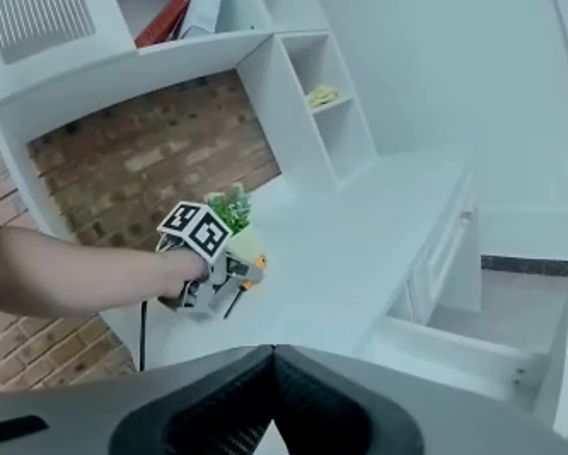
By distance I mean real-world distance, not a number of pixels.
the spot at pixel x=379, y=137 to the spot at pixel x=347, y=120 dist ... 34 centimetres
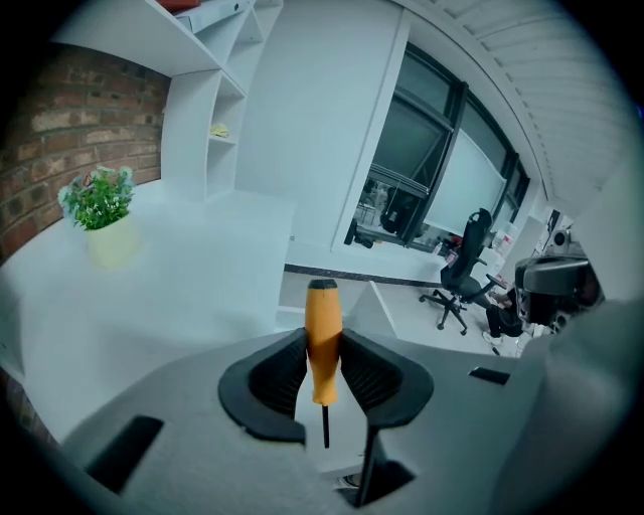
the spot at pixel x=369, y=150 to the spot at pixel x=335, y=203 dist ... 47 centimetres
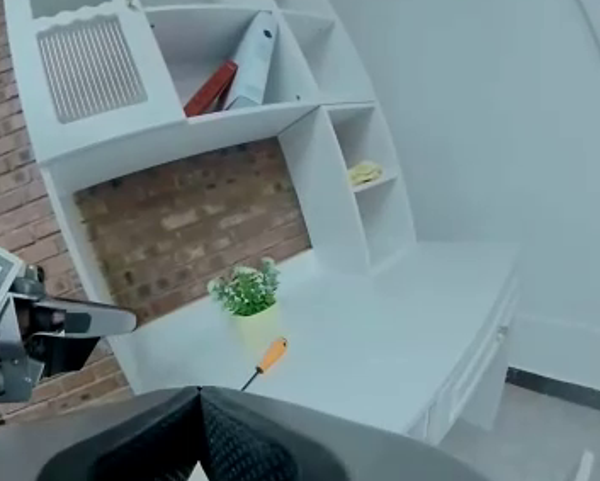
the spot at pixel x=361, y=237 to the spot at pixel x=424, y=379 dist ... 47 centimetres
